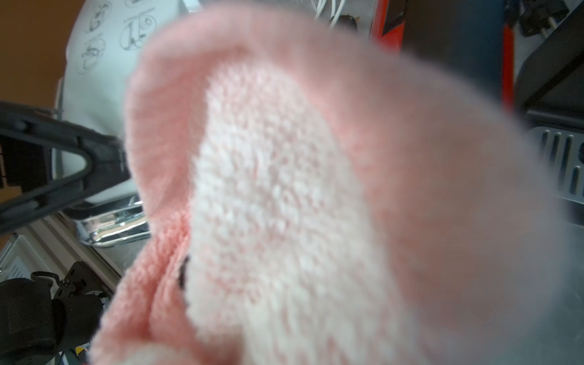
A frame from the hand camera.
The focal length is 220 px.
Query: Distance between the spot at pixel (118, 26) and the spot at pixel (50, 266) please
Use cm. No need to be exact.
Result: 49cm
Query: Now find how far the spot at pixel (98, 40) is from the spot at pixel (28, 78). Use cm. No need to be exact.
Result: 47cm
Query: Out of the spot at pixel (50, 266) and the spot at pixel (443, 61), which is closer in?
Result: the spot at pixel (443, 61)
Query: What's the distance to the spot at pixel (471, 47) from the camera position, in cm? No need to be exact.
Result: 11cm
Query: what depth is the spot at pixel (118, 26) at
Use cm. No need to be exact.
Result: 12cm
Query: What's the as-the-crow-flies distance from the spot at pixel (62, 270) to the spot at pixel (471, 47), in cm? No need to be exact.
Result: 60cm
